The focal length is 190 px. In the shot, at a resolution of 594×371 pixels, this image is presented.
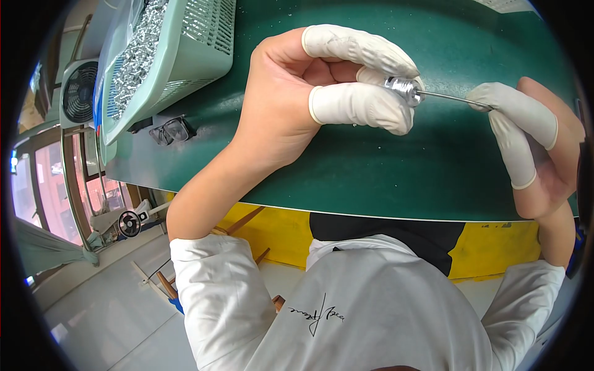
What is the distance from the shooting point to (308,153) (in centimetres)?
18.6

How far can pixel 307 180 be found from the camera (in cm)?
19.4

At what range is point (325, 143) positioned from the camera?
17.7 centimetres

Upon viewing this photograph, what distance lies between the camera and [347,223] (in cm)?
43.3

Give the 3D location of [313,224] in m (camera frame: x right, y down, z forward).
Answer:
(0.028, 0.105, 0.508)

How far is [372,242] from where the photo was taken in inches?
16.36

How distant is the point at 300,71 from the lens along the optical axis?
103 mm

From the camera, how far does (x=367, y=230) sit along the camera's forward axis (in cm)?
42.6

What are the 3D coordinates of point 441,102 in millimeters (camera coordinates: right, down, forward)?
(122, -73, 123)

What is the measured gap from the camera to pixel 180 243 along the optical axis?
0.238 metres

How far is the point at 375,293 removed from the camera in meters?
0.261

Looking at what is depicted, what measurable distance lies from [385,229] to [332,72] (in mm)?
392

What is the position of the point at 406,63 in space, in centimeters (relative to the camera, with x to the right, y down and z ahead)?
(4.1, -4.9, 5.6)
